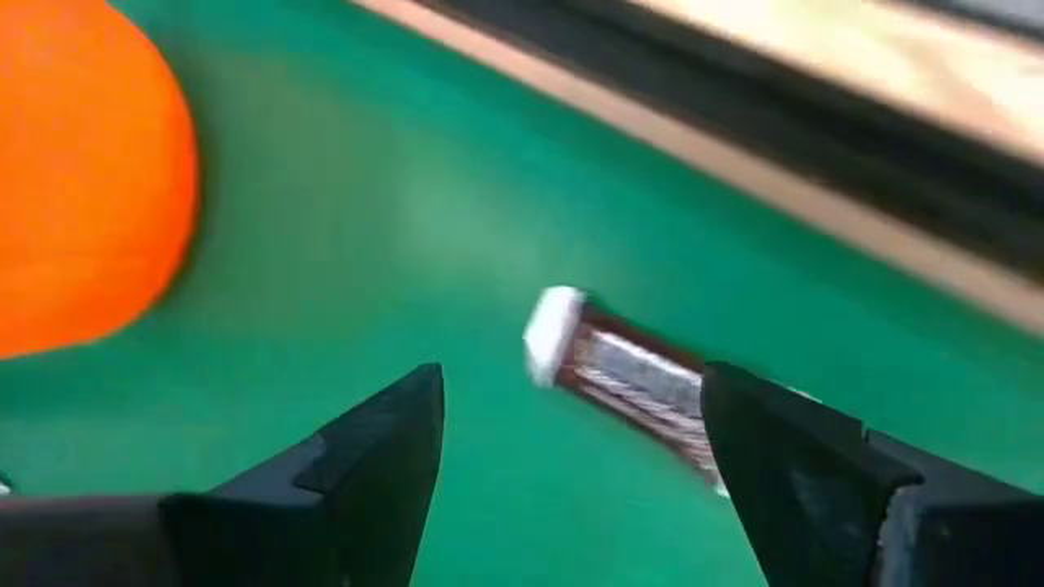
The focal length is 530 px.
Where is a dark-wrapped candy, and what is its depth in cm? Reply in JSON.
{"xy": [628, 375], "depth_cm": 14.6}
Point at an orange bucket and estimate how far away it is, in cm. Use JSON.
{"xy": [82, 180], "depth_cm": 17.7}
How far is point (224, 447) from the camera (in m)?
0.233
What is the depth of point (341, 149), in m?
0.198
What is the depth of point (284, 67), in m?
0.210
